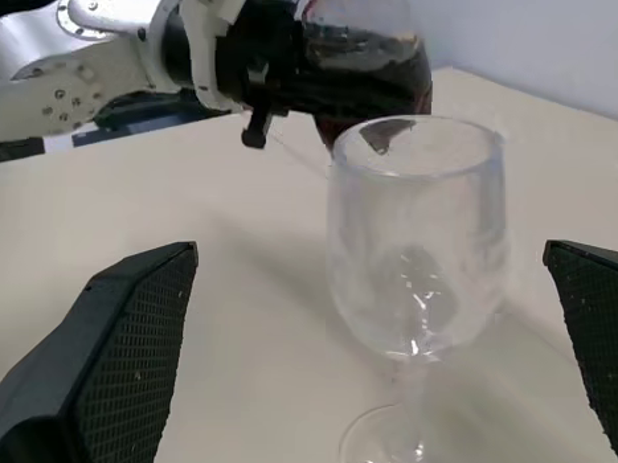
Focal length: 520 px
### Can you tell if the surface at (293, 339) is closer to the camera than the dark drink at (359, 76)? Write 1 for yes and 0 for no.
0

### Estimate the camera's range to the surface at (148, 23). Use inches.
11.4 inches

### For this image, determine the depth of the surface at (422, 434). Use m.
0.280 meters

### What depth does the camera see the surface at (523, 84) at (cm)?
80.3 centimeters

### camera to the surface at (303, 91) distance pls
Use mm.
274 millimeters

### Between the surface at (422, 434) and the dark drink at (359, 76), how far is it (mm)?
188 millimeters

